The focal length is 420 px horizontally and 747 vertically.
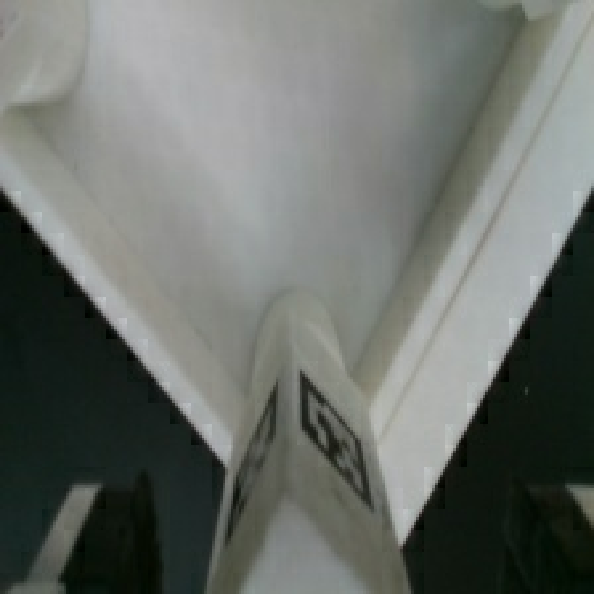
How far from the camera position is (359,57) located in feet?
0.489

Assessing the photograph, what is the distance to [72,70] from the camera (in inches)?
5.56

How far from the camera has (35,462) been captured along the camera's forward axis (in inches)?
6.68

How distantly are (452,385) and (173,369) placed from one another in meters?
0.092

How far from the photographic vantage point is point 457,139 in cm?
15.3

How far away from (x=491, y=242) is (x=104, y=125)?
13.4 cm

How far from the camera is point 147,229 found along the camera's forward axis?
0.155 meters

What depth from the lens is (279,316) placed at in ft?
0.491

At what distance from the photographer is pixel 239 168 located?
0.502 ft

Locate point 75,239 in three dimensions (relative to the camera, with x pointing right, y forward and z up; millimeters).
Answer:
(-70, 130, 9)

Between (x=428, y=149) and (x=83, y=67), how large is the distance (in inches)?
4.86

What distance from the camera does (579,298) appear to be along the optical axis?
0.545 ft

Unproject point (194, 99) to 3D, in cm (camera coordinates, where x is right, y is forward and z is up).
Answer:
(-3.8, 15.0, 3.9)

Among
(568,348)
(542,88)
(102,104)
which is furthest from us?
(568,348)

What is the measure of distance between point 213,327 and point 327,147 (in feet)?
0.189

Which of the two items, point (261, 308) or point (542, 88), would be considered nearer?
point (542, 88)

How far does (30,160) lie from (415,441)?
0.135m

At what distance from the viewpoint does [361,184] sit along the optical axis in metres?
0.155

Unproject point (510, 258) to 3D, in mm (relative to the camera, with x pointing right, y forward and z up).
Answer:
(67, 134, 6)

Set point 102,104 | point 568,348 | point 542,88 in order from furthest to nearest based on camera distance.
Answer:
1. point 568,348
2. point 102,104
3. point 542,88

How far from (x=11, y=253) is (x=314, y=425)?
0.429 ft

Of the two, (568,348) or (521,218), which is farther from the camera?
(568,348)
